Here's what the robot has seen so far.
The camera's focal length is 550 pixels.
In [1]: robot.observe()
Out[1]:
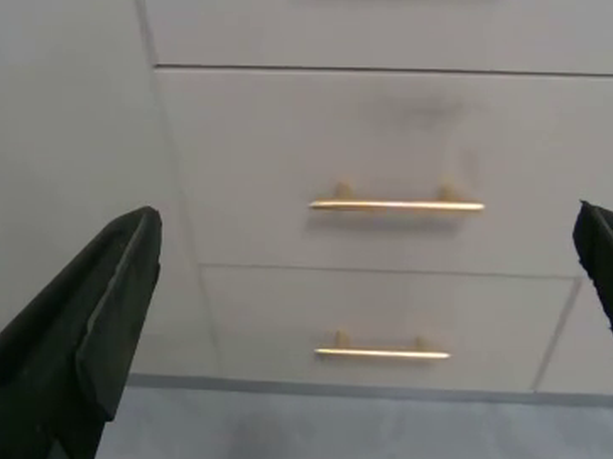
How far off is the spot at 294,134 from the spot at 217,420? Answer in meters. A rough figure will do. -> 0.47 m
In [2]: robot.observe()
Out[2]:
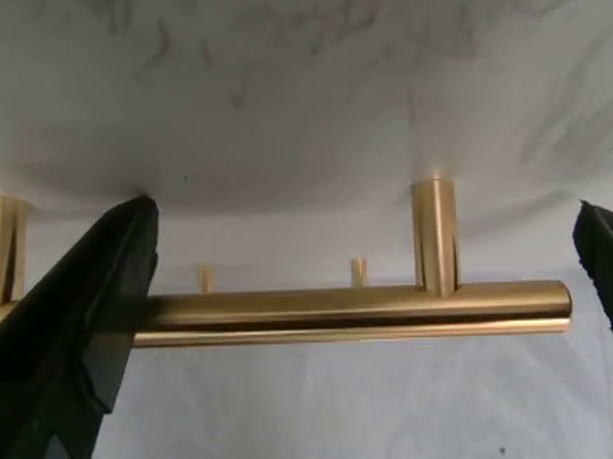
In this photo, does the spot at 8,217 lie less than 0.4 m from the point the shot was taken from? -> yes
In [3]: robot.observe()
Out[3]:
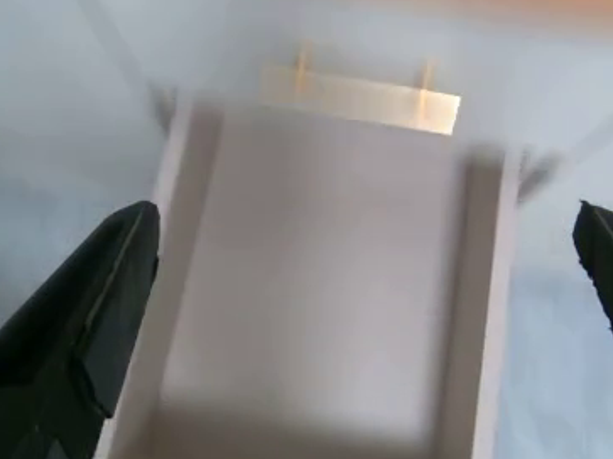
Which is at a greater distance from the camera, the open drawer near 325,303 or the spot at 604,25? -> the open drawer near 325,303
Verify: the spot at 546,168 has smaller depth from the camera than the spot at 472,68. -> no
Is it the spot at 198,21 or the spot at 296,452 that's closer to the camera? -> the spot at 198,21
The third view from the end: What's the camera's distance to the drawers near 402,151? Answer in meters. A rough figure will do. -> 0.52 m
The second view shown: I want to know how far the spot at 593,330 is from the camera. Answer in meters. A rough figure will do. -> 0.55 m
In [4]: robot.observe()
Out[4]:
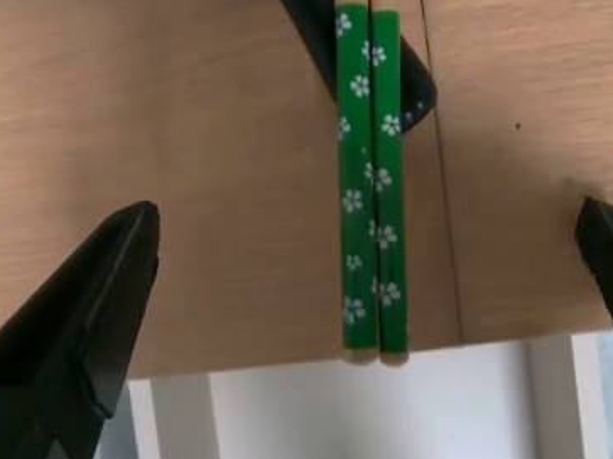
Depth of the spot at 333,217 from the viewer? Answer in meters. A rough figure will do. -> 0.16 m
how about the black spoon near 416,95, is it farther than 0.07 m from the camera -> yes
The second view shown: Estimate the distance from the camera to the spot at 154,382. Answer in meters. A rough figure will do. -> 0.54 m
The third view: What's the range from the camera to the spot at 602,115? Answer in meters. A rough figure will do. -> 0.45 m
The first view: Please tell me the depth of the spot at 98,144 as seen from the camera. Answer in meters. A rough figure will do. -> 0.53 m
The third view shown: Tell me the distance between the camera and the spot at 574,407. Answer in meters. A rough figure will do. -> 0.98 m
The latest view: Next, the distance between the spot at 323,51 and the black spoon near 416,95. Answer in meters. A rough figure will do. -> 0.03 m
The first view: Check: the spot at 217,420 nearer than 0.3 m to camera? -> no
